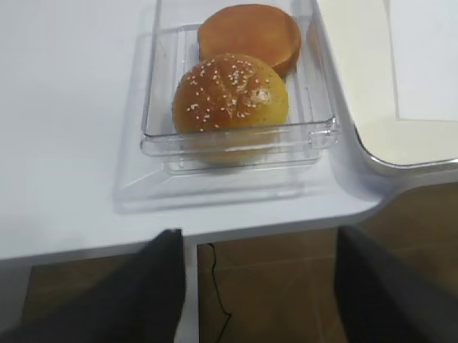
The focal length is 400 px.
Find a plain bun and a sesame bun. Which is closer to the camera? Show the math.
Plain bun: at (249, 32), depth ≈ 35.6 cm
Sesame bun: at (231, 93), depth ≈ 30.0 cm
Comparison: 30.0 < 35.6
Answer: sesame bun
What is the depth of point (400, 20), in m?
0.392
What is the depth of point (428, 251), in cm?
110.7
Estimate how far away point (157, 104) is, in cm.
35.5
